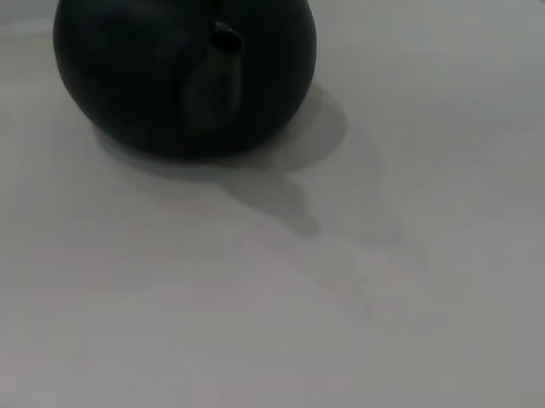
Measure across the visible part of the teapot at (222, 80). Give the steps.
True size ≈ 12.2 cm
Edges: (63, 80), (311, 80)
Apparent size = 311 − 63 = 248 px
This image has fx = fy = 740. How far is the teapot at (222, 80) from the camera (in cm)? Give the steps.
Depth = focal length × true size ÷ apparent size = 740 × 12.2 ÷ 248 = 36.4 cm
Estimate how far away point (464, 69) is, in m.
0.488
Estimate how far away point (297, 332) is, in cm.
30.3
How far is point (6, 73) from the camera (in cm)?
45.5
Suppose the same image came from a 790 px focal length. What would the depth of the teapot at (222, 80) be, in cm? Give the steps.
Depth = focal length × true size ÷ apparent size = 790 × 12.2 ÷ 248 = 38.9 cm
